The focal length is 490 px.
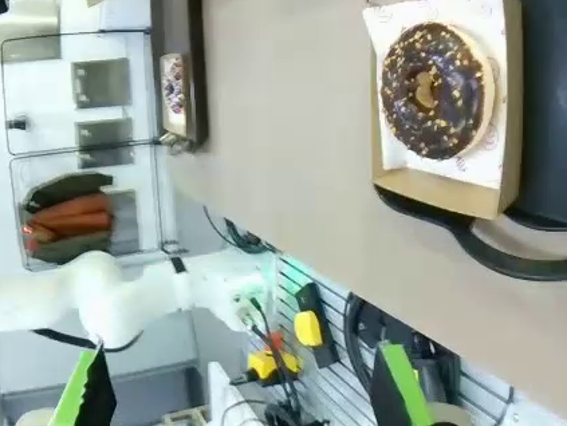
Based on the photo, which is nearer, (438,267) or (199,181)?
(438,267)

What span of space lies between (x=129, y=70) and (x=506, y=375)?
444.2 cm

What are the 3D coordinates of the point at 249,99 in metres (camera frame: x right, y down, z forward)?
(-0.045, -0.158, 0.663)

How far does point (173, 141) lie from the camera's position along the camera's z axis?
1004 mm

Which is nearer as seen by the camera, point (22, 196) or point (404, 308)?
point (404, 308)

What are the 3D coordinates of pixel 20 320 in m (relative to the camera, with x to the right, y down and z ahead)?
(-0.480, 0.199, 0.786)

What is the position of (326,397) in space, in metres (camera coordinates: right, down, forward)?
(0.086, 0.345, 0.868)

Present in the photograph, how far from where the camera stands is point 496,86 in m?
0.270

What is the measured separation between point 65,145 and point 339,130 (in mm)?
4143

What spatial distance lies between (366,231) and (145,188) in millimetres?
4125

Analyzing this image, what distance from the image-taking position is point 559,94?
255 mm

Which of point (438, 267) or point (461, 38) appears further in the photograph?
point (438, 267)

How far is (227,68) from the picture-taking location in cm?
71.8

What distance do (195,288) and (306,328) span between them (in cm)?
26.8

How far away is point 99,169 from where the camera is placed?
4181 mm

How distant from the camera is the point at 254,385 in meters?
1.053

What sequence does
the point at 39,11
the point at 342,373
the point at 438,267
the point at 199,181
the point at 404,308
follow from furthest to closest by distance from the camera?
the point at 39,11 → the point at 199,181 → the point at 342,373 → the point at 404,308 → the point at 438,267

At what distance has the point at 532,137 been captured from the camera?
0.278 m

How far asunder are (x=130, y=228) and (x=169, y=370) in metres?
1.551

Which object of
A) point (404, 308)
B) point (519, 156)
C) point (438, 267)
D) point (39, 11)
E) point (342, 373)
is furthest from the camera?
point (39, 11)

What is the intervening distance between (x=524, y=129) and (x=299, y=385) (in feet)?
2.607

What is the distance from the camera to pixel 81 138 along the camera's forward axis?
411.4 cm

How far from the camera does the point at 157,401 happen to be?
4708mm
